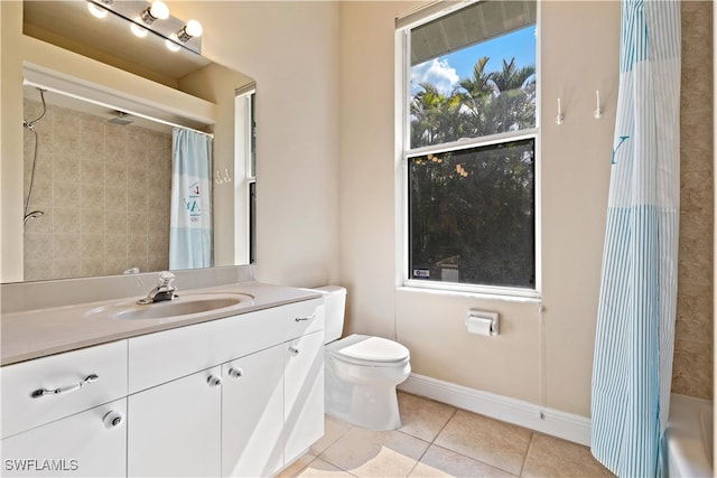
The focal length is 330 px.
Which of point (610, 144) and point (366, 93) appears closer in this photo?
point (610, 144)

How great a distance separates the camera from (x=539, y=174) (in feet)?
6.17

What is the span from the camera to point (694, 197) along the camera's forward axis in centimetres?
148

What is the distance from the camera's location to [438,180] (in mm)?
2277

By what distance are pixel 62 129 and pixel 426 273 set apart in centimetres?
202

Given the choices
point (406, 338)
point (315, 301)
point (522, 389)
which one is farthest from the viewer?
point (406, 338)

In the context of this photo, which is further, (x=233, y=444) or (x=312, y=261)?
(x=312, y=261)

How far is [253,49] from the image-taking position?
193 centimetres

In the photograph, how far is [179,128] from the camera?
5.27 ft

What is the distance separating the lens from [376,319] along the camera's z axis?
7.90 ft

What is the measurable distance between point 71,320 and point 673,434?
2091mm

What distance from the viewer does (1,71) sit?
1129mm

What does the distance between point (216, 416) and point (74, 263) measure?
81cm

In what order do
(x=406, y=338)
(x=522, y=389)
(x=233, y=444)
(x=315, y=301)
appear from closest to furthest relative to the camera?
(x=233, y=444) < (x=315, y=301) < (x=522, y=389) < (x=406, y=338)

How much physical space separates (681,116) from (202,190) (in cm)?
228

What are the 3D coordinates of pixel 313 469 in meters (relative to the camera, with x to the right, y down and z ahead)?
(-0.21, 1.06, 1.54)

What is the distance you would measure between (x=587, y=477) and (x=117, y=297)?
219 centimetres

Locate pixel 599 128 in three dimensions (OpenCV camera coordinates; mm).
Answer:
(1198, -551, 1657)

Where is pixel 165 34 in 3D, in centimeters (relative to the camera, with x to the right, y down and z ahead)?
(-88, -94, 153)

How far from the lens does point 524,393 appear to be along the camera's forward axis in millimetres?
1881

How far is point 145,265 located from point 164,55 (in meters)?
0.98

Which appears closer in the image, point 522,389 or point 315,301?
point 315,301

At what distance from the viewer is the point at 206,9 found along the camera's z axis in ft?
5.50
